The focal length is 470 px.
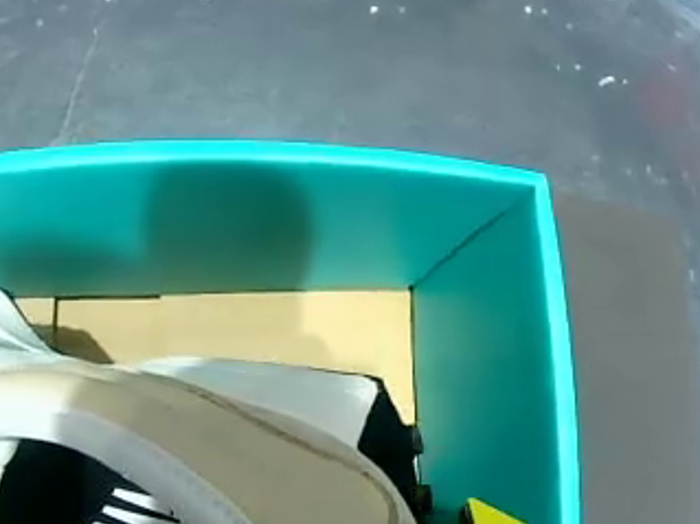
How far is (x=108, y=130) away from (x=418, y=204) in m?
0.229

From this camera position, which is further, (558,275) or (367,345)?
(367,345)

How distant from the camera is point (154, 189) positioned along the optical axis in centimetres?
14.2

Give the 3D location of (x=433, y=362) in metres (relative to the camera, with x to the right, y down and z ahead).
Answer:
(0.043, 0.052, 0.234)

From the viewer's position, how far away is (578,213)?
0.333m

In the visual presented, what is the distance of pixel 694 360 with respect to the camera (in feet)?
1.058

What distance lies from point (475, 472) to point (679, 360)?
0.873 feet

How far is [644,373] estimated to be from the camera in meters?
0.305

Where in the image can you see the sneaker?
(150,490)

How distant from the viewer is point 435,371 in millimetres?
228

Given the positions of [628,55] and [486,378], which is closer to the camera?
[486,378]

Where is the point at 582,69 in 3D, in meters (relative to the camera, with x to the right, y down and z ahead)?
(0.218, -0.200, 0.392)

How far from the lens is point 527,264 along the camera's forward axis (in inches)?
5.98

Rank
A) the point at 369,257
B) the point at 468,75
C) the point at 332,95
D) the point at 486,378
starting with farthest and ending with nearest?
the point at 468,75, the point at 332,95, the point at 369,257, the point at 486,378

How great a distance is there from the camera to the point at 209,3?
0.323 m

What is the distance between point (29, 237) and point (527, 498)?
8.54 inches

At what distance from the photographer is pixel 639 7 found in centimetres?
47.7

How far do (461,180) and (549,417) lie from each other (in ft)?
0.270

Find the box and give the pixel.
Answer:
[479,336]
